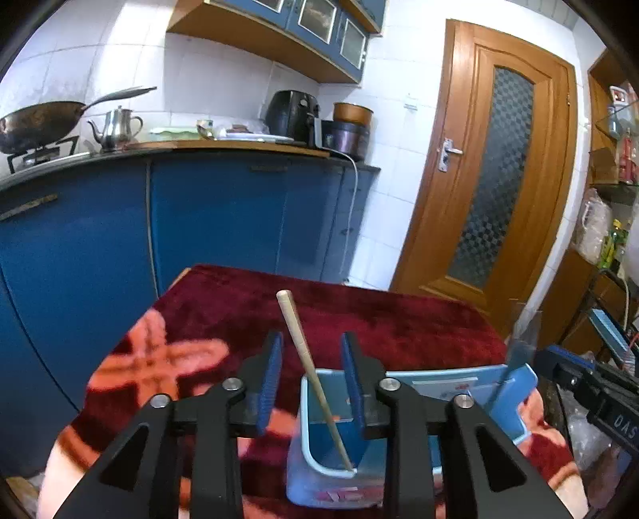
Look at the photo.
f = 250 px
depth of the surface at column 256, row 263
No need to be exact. Looks like 82 centimeters.
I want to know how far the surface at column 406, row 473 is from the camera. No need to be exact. That's 4 centimeters.
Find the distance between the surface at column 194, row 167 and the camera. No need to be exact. I'd say 48 centimeters.
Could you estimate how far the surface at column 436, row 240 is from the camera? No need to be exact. I'd estimate 120 centimeters.
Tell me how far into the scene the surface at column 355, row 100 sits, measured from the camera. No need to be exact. 124 centimeters from the camera.
